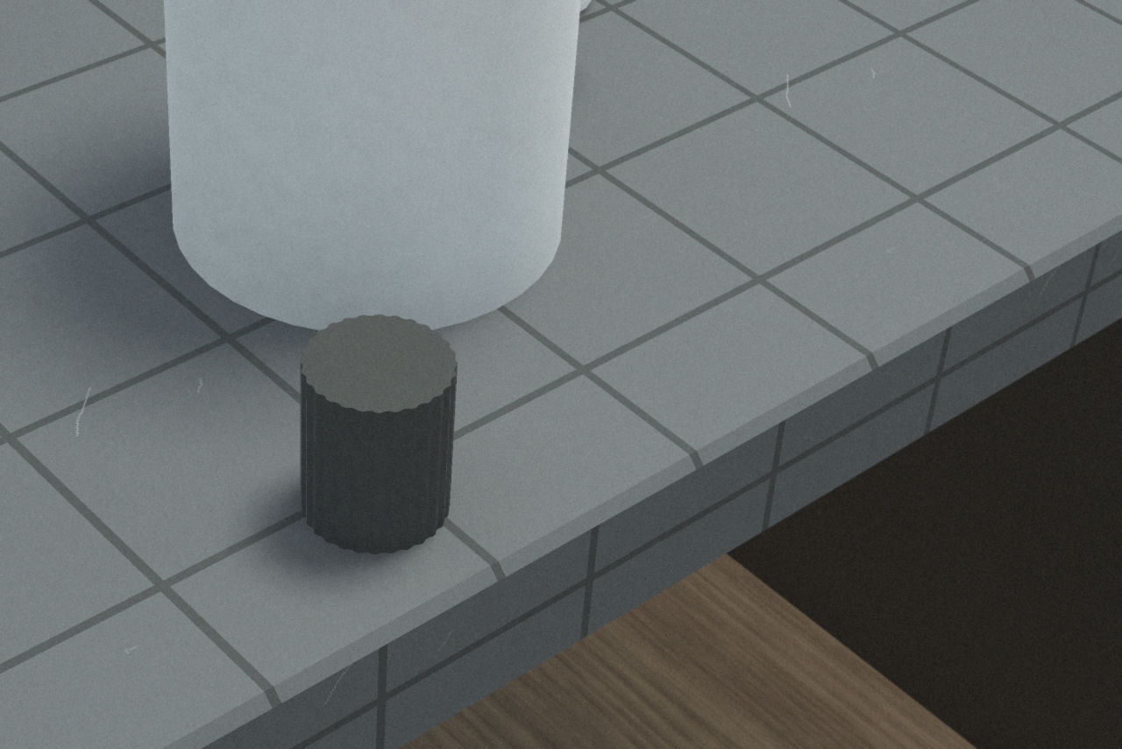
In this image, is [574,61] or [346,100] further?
[574,61]

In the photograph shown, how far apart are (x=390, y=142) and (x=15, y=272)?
3.15 inches

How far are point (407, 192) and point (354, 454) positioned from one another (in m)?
0.058

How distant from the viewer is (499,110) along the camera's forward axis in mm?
408

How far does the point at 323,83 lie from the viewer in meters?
0.396

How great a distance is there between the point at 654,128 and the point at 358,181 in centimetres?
9.7

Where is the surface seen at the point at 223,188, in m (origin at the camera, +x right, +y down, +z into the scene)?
(-0.059, -0.032, 0.419)

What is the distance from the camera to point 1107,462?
1145mm

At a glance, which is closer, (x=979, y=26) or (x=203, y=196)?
(x=203, y=196)

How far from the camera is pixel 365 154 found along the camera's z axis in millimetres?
404

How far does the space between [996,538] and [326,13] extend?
0.889 meters

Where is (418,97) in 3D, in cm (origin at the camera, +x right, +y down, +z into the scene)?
(-2.4, -4.6, 39.8)

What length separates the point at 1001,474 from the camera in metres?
1.204

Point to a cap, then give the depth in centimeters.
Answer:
(376,432), 36.9 centimeters

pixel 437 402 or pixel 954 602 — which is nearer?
pixel 437 402

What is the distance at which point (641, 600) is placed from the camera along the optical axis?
42.0 cm

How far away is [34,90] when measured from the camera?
18.97 inches

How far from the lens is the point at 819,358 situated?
0.432m
